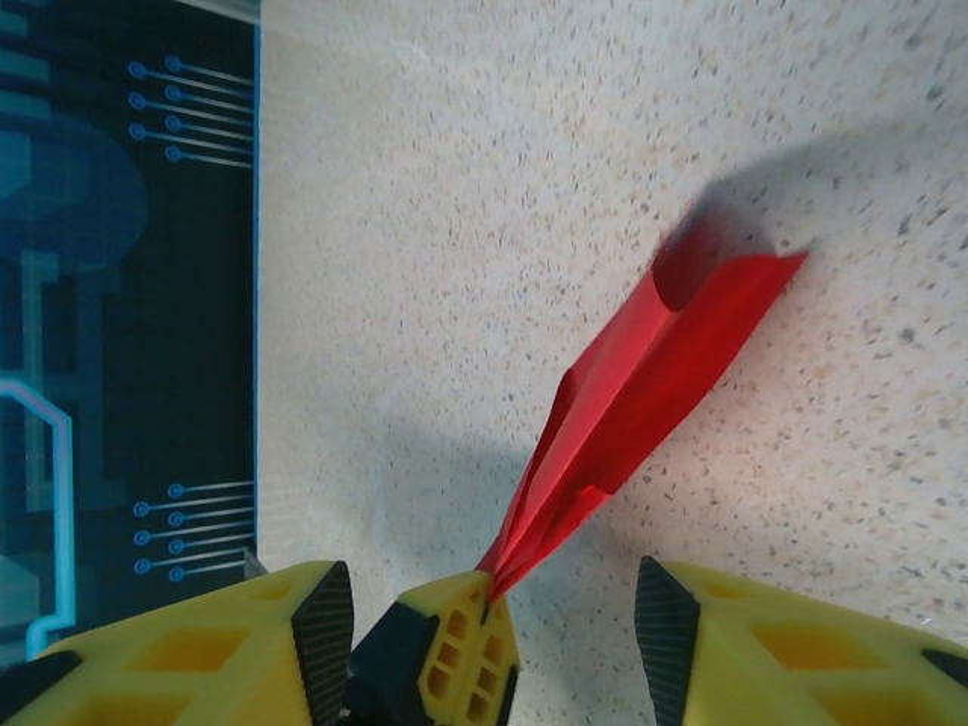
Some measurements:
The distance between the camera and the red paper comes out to 21.7 centimetres.
